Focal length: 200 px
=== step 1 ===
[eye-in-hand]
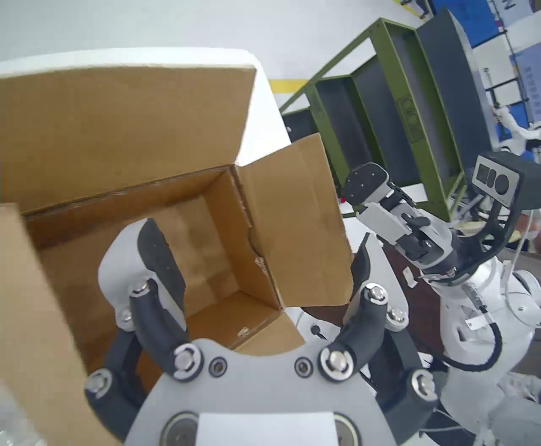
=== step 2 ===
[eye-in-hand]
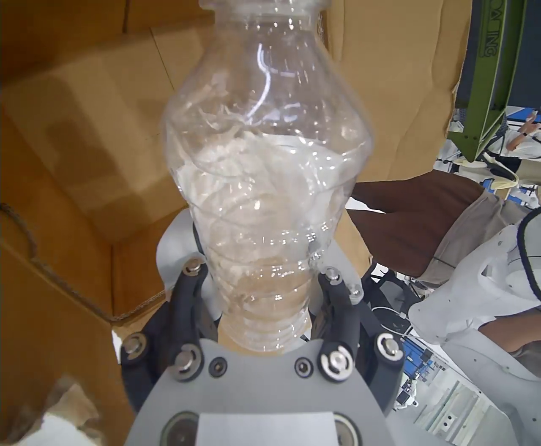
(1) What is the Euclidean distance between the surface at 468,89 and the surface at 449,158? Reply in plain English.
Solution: Roughly 89 inches.
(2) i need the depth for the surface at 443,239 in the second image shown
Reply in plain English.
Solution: Looks like 21 inches.
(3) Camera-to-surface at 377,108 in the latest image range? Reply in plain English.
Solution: The camera is 8 inches from the surface at 377,108 in the latest image.
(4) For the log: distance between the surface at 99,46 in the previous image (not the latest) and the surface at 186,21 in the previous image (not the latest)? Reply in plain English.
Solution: approx 20 inches
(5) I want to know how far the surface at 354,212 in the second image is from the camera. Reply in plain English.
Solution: 31 inches, roughly.
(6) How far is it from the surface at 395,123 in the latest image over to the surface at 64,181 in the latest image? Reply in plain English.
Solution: That's roughly 15 inches.
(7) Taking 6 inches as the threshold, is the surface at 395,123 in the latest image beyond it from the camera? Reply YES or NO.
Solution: YES.
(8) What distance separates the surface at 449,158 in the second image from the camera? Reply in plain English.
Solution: About 95 inches from the camera.
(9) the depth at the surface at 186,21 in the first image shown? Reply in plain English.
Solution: The depth is 41 inches.
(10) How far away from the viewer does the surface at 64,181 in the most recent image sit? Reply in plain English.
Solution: I'd say 9 inches.
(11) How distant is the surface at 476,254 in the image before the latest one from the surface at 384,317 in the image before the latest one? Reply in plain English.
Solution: The distance is about 9 inches.
